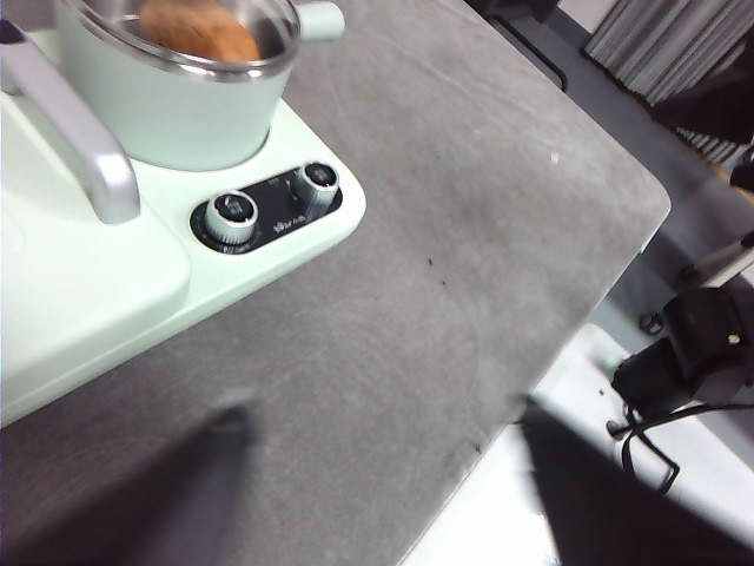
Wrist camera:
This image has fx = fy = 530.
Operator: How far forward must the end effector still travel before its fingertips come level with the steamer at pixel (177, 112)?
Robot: Around 25.7 cm
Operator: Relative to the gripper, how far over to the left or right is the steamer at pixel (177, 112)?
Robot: Left by 13.5 cm
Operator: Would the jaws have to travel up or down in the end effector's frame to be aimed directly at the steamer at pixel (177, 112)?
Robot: Up
